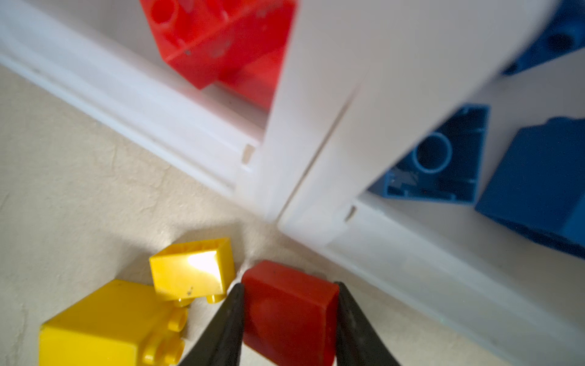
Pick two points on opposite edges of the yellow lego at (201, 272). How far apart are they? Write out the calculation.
Actual size ≈ 3.5 cm
Endpoints: (153, 278), (234, 268)
Size in pixels = √((234 - 153)² + (278 - 268)²) = 82 px
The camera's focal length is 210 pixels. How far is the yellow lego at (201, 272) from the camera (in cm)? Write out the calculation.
Depth = focal length · actual size / size in pixels = 210 · 3.5 / 82 = 9.0 cm
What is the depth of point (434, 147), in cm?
7.4
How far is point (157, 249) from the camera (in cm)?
10.6
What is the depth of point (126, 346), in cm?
7.7
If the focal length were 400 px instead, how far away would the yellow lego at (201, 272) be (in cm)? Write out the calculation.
Depth = focal length · actual size / size in pixels = 400 · 3.5 / 82 = 17.1 cm
